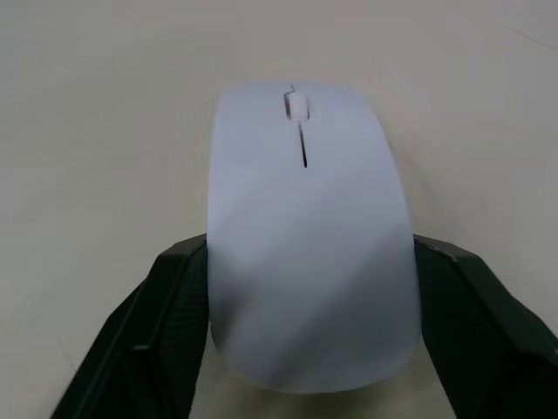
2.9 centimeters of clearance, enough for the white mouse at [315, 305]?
No.

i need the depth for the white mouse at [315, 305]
0.080 meters.

